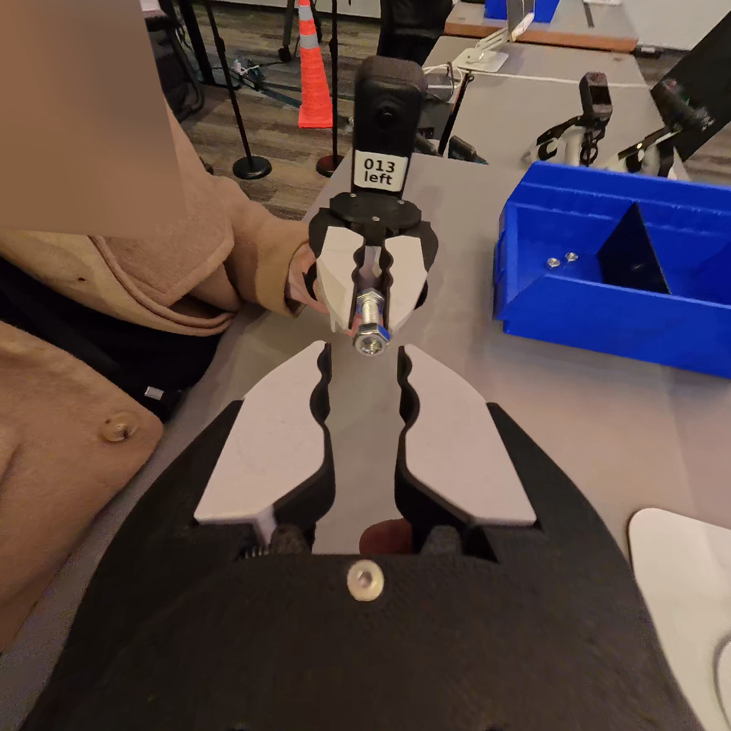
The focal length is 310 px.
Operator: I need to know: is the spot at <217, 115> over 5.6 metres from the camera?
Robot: No.
